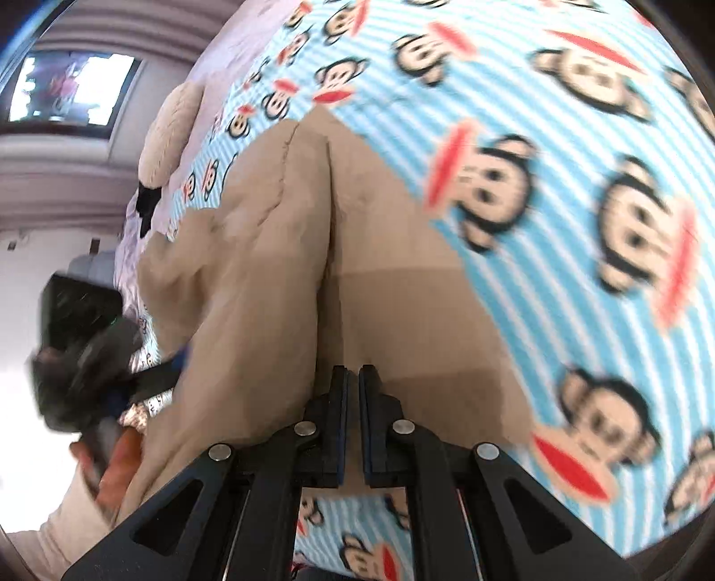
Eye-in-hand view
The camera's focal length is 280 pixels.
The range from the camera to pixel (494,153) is 13.5 cm.
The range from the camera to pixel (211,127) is 45.8 cm.
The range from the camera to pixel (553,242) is 11.6 cm.
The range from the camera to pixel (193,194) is 45.5 cm.
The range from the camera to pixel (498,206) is 13.5 cm.
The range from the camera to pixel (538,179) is 12.0 cm.
